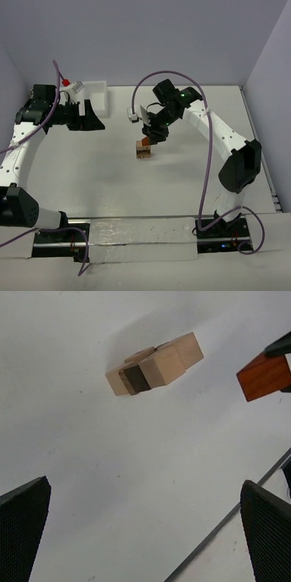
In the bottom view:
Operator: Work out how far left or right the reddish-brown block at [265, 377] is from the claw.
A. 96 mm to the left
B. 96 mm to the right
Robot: B. 96 mm to the right
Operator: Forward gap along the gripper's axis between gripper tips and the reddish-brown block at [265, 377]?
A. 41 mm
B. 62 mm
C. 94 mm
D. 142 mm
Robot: D. 142 mm
